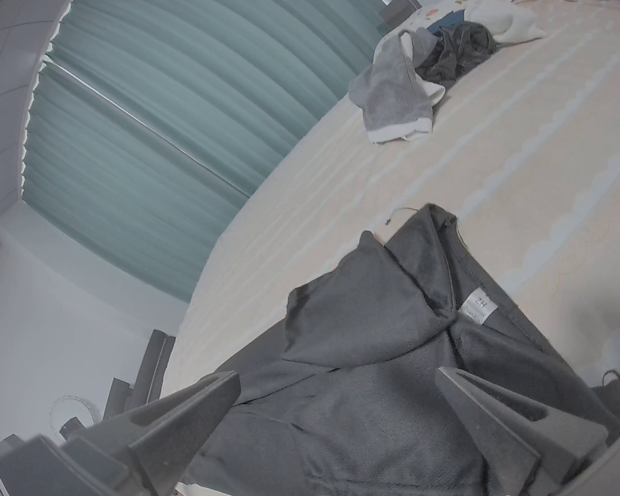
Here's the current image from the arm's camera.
Seen from the camera, of the spot at (x=228, y=273) and the spot at (x=280, y=405) the further one is the spot at (x=228, y=273).
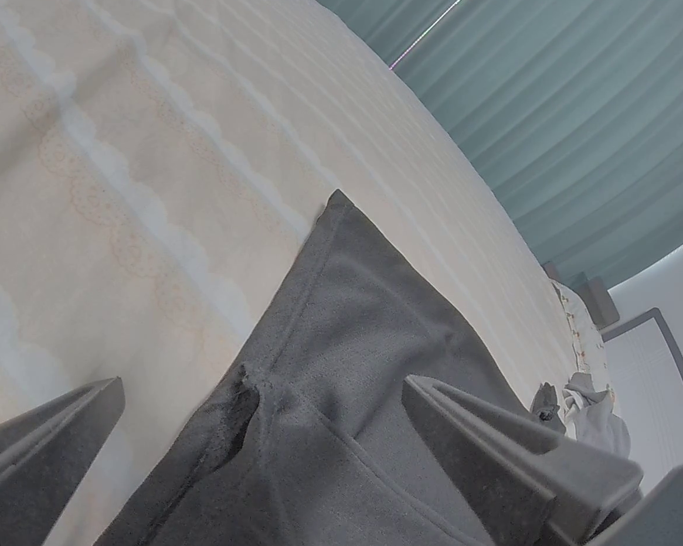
Seen from the camera, of the spot at (x=161, y=427) and the spot at (x=347, y=143) the further one is the spot at (x=347, y=143).
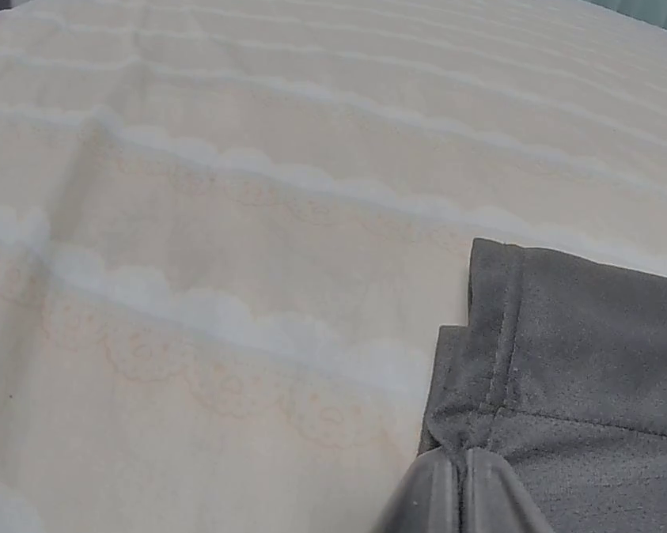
Seen from the camera, of the spot at (x=258, y=293) and the spot at (x=629, y=117) the further one is the spot at (x=629, y=117).
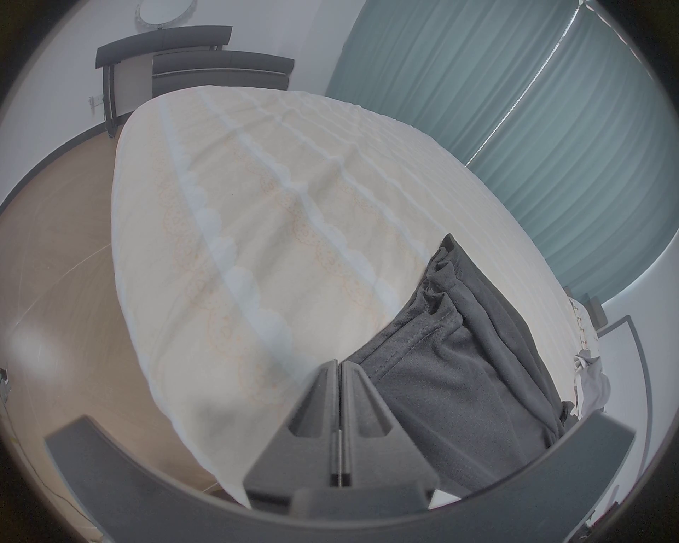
Seen from the camera, of the spot at (x=418, y=406) and the spot at (x=197, y=377) the further one is the spot at (x=418, y=406).
